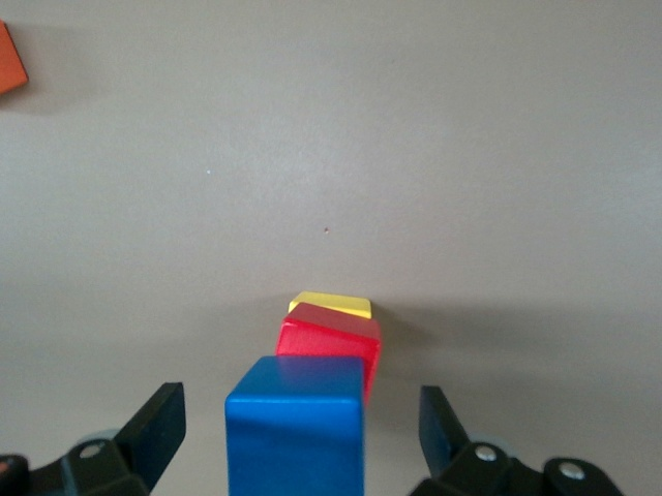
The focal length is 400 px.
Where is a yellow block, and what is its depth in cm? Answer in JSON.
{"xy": [329, 304], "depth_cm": 25.2}
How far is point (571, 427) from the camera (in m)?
0.279
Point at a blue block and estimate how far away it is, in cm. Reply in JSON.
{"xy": [297, 426], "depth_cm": 13.9}
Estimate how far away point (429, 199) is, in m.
0.280
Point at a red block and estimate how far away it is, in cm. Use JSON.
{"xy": [329, 346], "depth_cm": 19.1}
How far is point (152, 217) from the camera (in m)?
0.296
